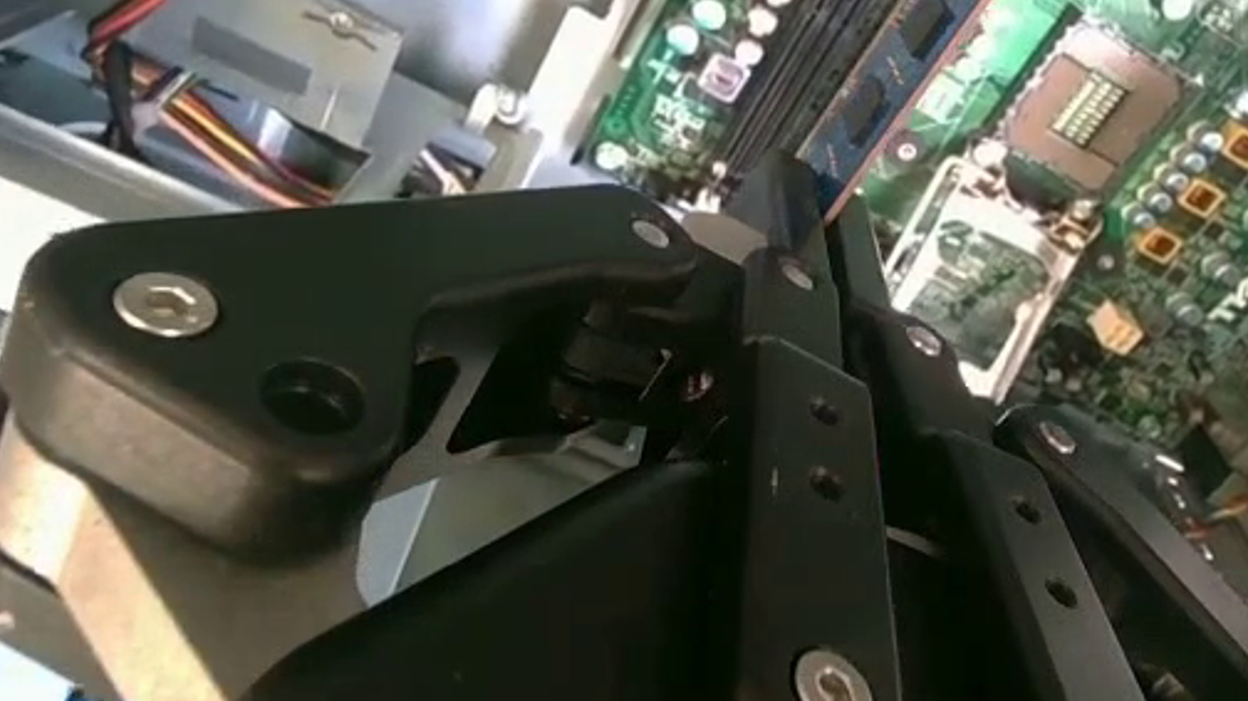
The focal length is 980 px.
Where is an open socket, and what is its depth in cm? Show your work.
Position in the image: (1090, 100)
Edges: (1051, 167), (1135, 47)
Size in pixels = √((1135 - 1051)² + (167 - 47)²) = 146 px
True size ≈ 4.0 cm
Depth = focal length × true size / size in pixels = 980 × 4.0 / 146 = 26.8 cm
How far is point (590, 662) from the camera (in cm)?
6.5
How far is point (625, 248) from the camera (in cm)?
10.6
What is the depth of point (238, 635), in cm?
6.1
